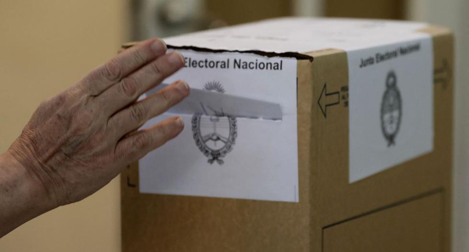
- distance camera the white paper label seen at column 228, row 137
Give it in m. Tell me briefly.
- Depth: 1.059 m.
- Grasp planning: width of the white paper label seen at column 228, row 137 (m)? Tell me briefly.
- 0.185 m
